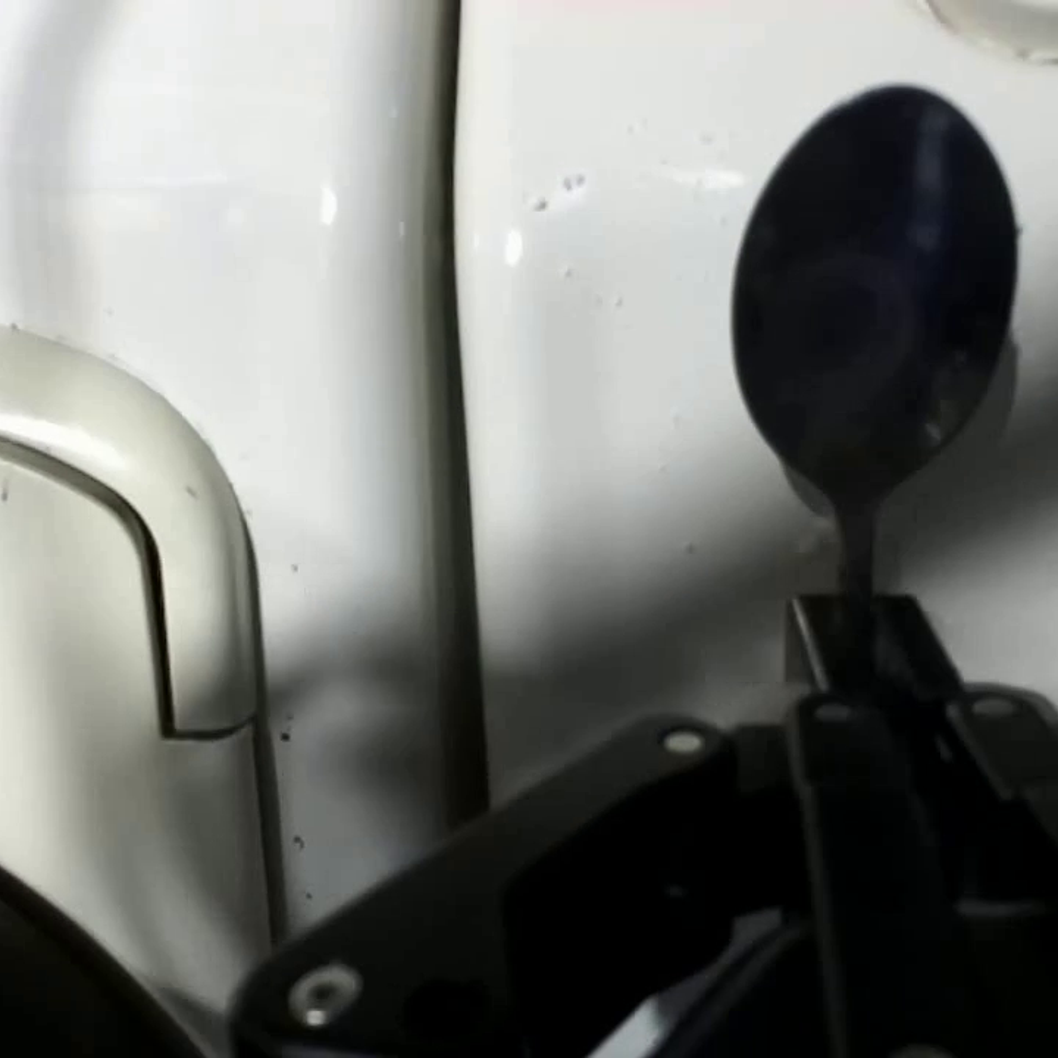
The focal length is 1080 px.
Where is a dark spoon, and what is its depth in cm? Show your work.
Location: (877, 294)
Edge pixels: (738, 261), (982, 398)
Size in pixels = sqrt((982 - 738)^2 + (398 - 261)^2) = 280 px
Actual size ≈ 4.0 cm
Distance from the camera = focal length * actual size / size in pixels = 1080 * 4.0 / 280 = 15.4 cm
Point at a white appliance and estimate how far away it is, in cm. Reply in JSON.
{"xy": [629, 440], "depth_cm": 18.1}
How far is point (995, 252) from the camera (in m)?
0.142
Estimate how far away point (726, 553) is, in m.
0.185
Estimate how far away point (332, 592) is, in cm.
18.1
